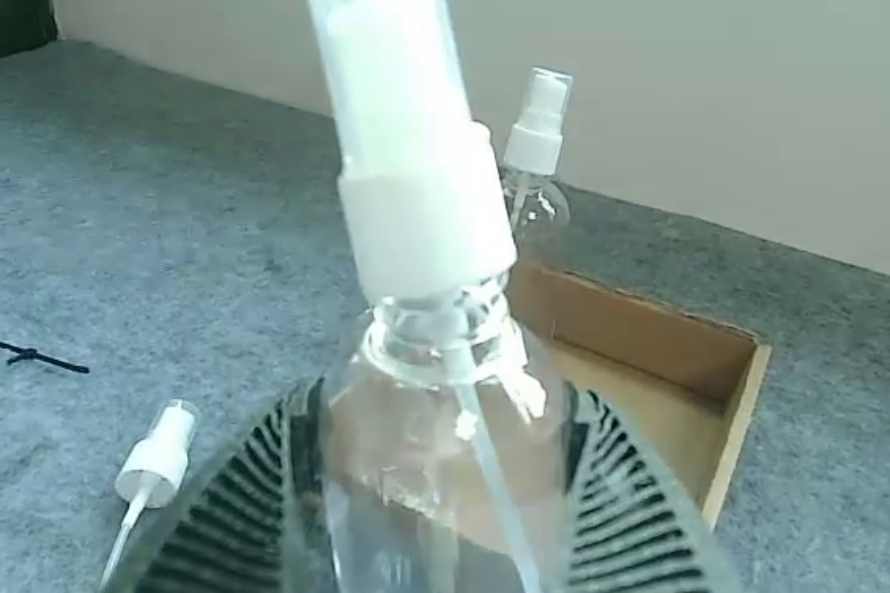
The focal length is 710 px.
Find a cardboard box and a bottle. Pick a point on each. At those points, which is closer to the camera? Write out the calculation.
Cardboard box: pixel (682, 372), depth ≈ 34.1 cm
Bottle: pixel (536, 201), depth ≈ 30.4 cm
Comparison: 30.4 < 34.1
Answer: bottle
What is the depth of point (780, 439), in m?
0.325
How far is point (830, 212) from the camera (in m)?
0.439
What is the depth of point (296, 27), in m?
0.563
